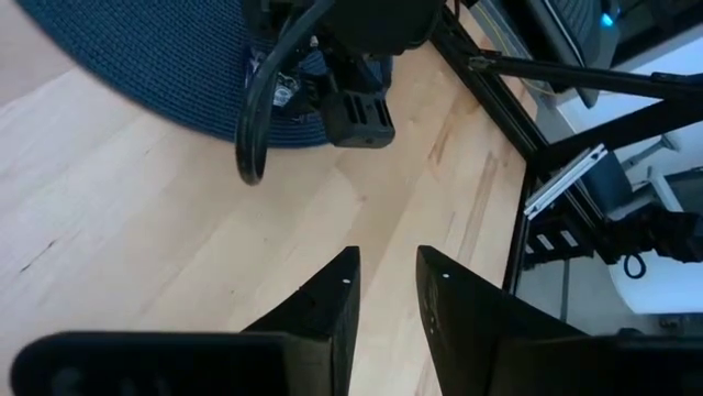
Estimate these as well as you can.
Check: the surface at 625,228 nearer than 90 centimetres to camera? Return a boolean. True
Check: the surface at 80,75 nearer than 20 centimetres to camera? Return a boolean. False
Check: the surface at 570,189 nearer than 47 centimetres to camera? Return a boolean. False
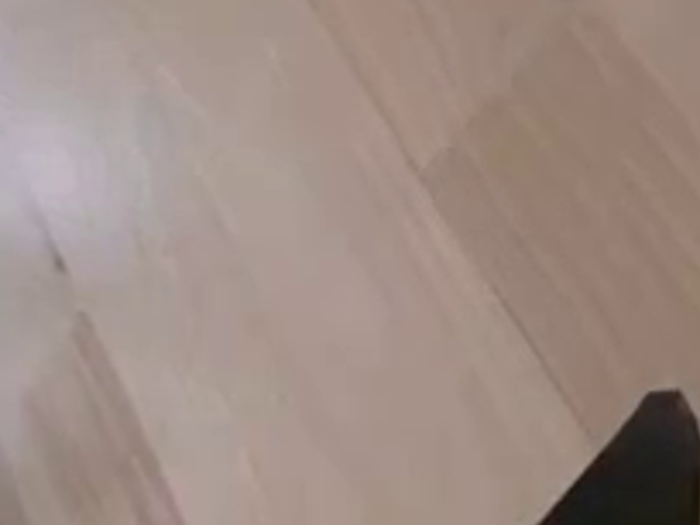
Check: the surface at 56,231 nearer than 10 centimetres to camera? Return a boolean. False
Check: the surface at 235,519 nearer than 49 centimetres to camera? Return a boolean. True
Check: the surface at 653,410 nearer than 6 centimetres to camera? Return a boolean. False
